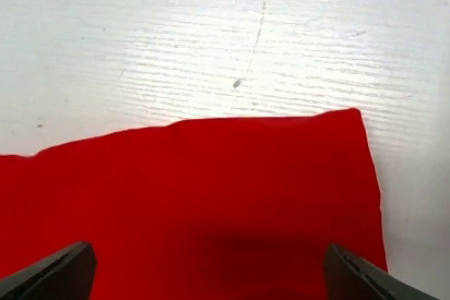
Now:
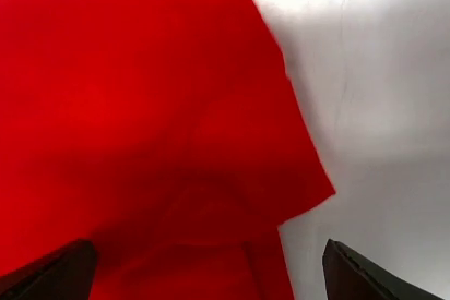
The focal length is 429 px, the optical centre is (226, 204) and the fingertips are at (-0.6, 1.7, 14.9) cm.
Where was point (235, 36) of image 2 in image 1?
[355, 172]
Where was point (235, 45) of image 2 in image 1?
[353, 177]
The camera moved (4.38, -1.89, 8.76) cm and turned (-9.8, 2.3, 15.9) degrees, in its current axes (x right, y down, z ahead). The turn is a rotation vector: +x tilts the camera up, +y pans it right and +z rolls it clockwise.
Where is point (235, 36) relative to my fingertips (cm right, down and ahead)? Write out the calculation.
Match in image 1: (355, 172)
Lens distortion: small
Corrected for the turn = (355, 172) rotated by (9.8, -2.3, -15.9) degrees = (316, 65)
Shift in x = 316 - 235 = 81 px
Pixels from centre = 316 - 226 = 90 px
Depth = (focal length * move right - pixels from centre * move ahead) / shift = (429 * 4.38 - 90 * 8.76) / 81 = (1879.02 - 788.4) / 81 = 1090.62 / 81 = 13.5 cm
Right of the camera = (x - centre x) * depth / focal length = (235 - 226) * 13.5 / 429 = 0.3 cm
Down from the camera = (y - centre y) * depth / focal length = (36 - 204) * 13.5 / 429 = -5.3 cm
From the fingertips = (right, down, depth) - fingertips = (0.3, -5.3, 13.5) - (-0.6, 1.7, 14.9) = (0.9, -7.0, -1.4) cm
If I closed now, would that point be between the fingertips? no
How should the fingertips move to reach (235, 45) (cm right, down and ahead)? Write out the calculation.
Match in image 1: (353, 177)
Lens distortion: small
Corrected for the turn = (353, 177) rotated by (9.8, -2.3, -15.9) degrees = (316, 71)
Shift in x = 316 - 235 = 81 px
Pixels from centre = 316 - 226 = 90 px
Depth = (focal length * move right - pixels from centre * move ahead) / shift = (429 * 4.38 - 90 * 8.76) / 81 = (1879.02 - 788.4) / 81 = 1090.62 / 81 = 13.5 cm
Right of the camera = (x - centre x) * depth / focal length = (235 - 226) * 13.5 / 429 = 0.3 cm
Down from the camera = (y - centre y) * depth / focal length = (45 - 204) * 13.5 / 429 = -5.0 cm
From the fingertips = (right, down, depth) - fingertips = (0.3, -5.0, 13.5) - (-0.6, 1.7, 14.9) = (0.9, -6.7, -1.4) cm
If I closed now, would that point be between the fingertips? no
